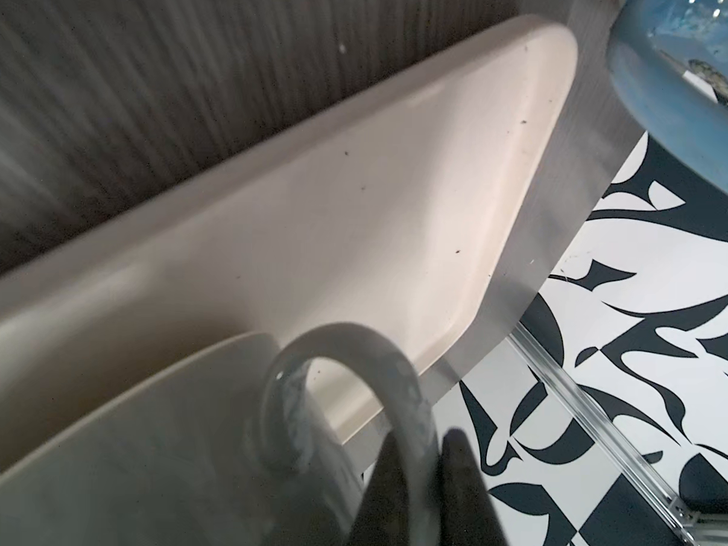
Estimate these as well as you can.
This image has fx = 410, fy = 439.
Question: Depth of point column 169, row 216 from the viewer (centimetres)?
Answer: About 7.5cm.

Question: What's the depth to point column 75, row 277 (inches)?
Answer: About 2.8in.

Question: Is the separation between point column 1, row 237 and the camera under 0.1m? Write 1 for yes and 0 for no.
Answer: 1

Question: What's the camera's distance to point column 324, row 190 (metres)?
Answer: About 0.096m.

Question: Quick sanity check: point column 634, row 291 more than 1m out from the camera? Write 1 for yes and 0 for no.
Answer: 0

